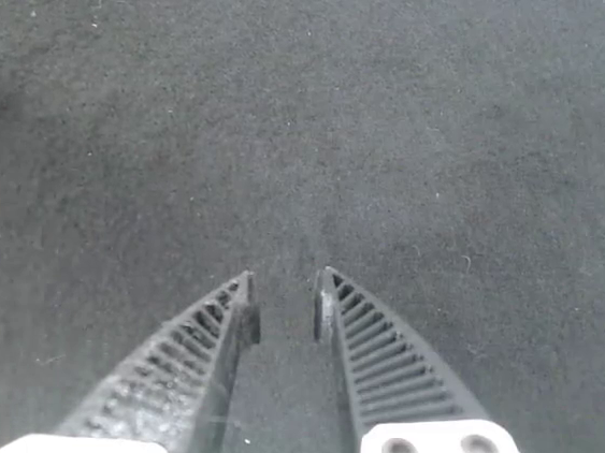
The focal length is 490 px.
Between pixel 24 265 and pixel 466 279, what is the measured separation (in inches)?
6.22

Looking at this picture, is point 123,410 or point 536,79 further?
point 536,79

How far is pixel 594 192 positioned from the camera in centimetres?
18.4

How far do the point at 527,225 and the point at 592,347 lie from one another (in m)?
0.046

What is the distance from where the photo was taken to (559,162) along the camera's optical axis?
0.188 metres

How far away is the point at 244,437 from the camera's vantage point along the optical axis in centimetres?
15.7

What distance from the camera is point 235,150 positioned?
0.190 m

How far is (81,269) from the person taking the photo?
0.572ft

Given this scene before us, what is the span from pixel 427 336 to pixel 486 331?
0.020 metres

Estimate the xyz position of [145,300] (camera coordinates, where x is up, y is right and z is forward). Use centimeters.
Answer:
(-2.6, -5.5, 17.1)

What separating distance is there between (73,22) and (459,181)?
0.576 feet

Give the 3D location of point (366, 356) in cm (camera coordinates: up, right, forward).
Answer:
(-2.8, 1.4, 10.3)

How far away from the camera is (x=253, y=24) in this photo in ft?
0.689

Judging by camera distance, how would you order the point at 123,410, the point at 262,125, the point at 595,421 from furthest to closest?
the point at 262,125
the point at 595,421
the point at 123,410

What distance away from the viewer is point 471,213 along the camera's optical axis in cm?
18.2

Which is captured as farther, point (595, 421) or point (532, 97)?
point (532, 97)

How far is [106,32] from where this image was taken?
209 millimetres

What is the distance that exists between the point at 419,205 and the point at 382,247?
0.022m

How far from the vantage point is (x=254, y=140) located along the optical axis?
0.629ft

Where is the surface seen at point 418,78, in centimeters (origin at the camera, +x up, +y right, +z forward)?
(6.0, 4.7, 20.0)

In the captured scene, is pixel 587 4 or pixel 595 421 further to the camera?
pixel 587 4

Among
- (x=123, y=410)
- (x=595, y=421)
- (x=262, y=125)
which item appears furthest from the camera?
(x=262, y=125)
